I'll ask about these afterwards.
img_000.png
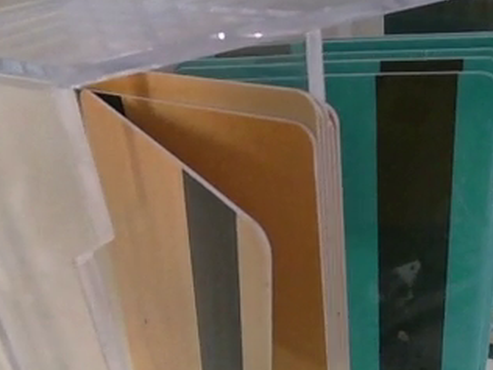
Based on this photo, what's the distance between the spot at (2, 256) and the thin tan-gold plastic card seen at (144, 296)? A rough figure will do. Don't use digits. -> Thirty-four millimetres.
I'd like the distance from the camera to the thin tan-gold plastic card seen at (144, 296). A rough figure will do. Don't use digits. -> One hundred eight millimetres.
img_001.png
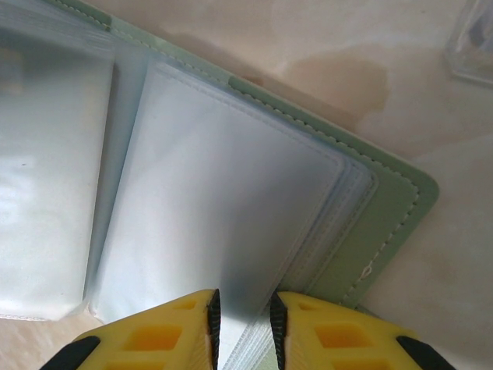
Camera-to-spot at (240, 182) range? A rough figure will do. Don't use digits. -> Ninety millimetres.
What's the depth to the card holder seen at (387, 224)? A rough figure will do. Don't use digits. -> Seventy-six millimetres.
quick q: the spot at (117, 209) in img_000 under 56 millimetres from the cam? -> No.
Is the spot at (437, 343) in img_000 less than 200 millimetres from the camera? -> Yes.
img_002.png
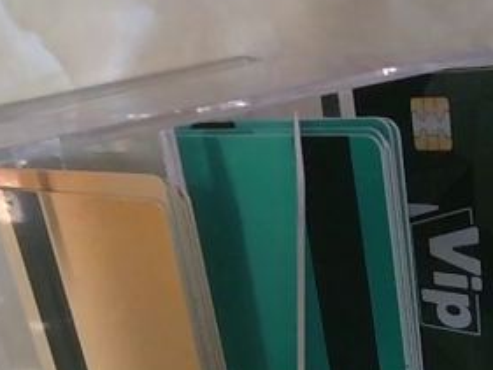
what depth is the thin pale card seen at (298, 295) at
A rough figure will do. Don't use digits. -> One hundred thirty-one millimetres.
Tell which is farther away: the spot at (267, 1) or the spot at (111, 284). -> The spot at (267, 1).
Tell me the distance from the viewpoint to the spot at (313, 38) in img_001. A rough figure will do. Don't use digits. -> Seventy-four millimetres.
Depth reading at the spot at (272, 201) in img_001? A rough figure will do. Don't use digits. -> Eighty-eight millimetres.
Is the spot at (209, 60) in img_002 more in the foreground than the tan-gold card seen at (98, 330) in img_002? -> No.
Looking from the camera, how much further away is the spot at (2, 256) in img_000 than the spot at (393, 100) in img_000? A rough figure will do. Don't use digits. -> Twenty-four millimetres.
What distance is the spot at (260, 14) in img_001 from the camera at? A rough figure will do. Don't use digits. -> Seventy-eight millimetres.
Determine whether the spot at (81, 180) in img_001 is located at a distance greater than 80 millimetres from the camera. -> Yes.
